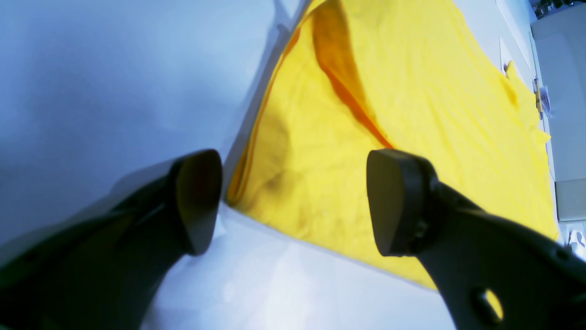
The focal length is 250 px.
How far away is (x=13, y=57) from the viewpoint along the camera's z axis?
0.283 feet
